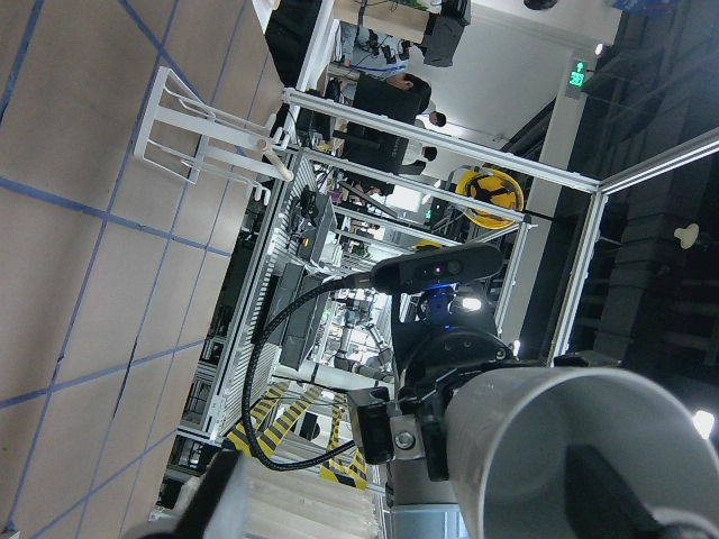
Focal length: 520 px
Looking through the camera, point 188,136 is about 878 mm away.
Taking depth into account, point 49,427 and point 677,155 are 1223 mm apart.
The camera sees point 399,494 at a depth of 405 mm.
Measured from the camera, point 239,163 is 935 mm away.
